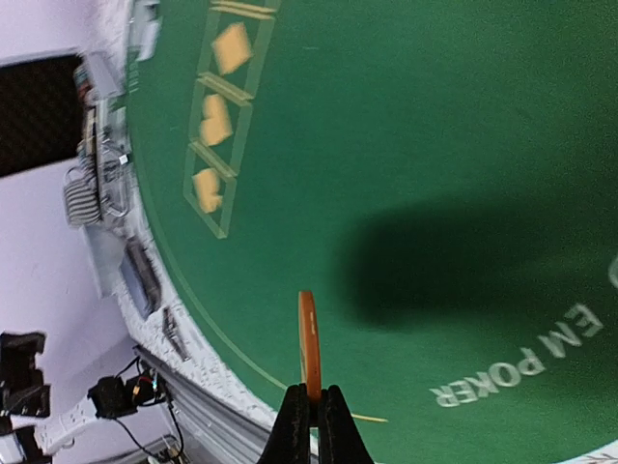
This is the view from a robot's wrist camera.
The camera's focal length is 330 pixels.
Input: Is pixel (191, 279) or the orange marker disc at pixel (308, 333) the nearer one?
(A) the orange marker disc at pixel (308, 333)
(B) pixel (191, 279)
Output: A
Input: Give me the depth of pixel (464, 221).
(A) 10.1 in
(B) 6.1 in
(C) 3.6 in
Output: C
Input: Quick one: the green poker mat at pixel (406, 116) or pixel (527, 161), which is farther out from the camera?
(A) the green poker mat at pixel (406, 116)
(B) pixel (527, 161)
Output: A
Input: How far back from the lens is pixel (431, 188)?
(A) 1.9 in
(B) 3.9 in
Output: B
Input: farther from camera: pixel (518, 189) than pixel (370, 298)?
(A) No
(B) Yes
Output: A
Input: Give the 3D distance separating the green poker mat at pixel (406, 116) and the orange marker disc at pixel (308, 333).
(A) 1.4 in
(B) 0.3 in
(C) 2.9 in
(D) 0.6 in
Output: C
